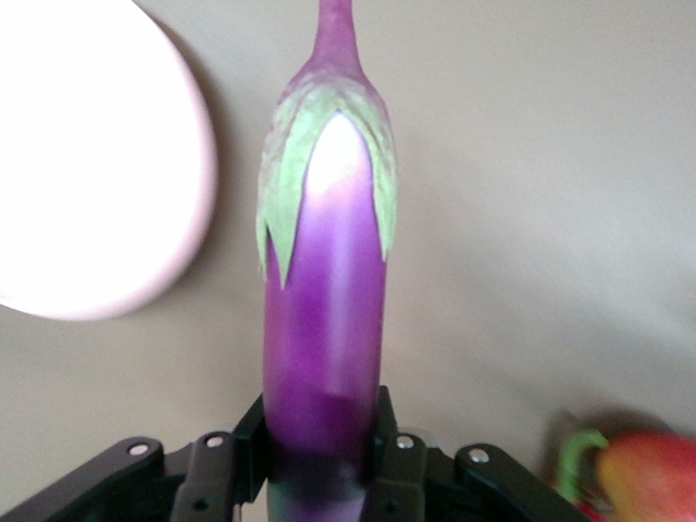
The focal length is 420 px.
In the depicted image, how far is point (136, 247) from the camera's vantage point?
0.846 ft

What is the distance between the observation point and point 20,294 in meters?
0.261

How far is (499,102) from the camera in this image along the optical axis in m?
0.243

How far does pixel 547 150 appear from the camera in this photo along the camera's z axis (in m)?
0.248

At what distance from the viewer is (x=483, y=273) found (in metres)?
0.267

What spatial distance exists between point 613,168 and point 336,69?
0.216m

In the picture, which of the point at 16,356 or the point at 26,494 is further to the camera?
the point at 26,494

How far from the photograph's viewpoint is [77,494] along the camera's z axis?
9.3cm

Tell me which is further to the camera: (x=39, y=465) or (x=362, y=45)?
(x=39, y=465)

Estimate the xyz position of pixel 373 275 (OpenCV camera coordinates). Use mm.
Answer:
(6, 3, 112)

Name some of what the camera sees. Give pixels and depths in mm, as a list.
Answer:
- eggplant (324, 326): 110 mm

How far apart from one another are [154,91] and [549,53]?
22.3cm

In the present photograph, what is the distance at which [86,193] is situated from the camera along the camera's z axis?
253mm

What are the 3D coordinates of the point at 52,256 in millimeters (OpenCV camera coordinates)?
(-187, -6, 261)

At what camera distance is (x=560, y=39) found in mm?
234

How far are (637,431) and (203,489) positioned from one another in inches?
12.08

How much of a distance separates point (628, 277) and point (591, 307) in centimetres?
2.8

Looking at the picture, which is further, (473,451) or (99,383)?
(99,383)
